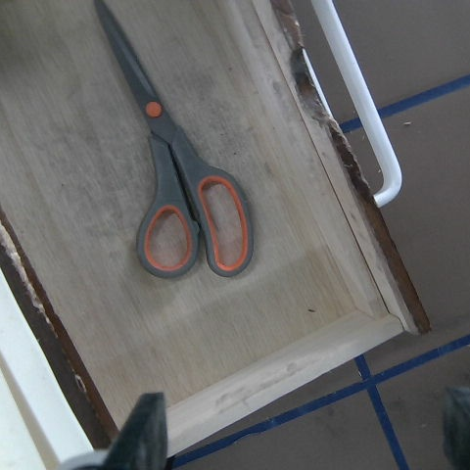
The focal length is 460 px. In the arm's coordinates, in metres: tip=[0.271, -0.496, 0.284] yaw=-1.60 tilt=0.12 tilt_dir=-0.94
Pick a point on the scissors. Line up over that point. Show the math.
Scissors: pixel (185, 178)
Going straight down, the gripper lands at: (265, 313)
Offset right in the picture ≈ -0.052 m
Offset up in the picture ≈ 0.093 m
Picture right, in the arm's axes = (cos(yaw), sin(yaw)) = (cos(-1.60), sin(-1.60)) = (-0.029, -1.000)
Picture up, in the arm's axes = (-sin(yaw), cos(yaw)) = (1.000, -0.029)
Move = offset right · picture right + offset up · picture up = -0.052 · (-0.029, -1.000) + 0.093 · (1.000, -0.029) = (0.095, 0.049) m
New position = tip + move = (0.271, -0.496) + (0.095, 0.049) = (0.366, -0.447) m
Length of the move = √(0.095² + 0.049²) = 0.107 m
Already lined up (within 0.02 m)? 0.107 ≥ 0.02, so no
